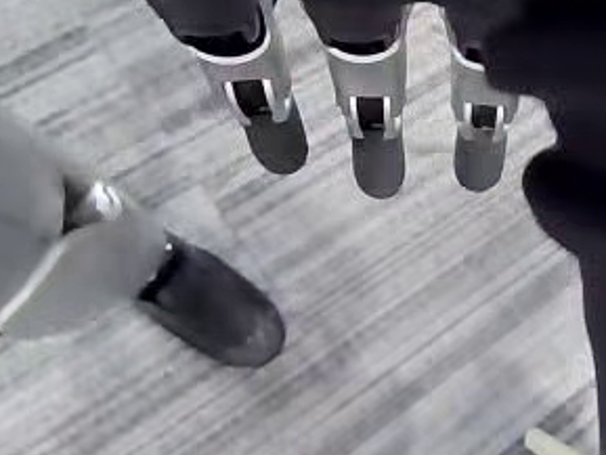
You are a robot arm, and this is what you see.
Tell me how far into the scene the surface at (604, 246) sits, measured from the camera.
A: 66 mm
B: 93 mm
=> A
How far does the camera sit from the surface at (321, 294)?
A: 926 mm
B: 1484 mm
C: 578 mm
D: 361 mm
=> C
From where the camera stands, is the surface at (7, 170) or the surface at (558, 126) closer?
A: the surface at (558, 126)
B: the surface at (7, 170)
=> A
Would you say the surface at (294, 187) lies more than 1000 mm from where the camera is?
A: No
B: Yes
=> A
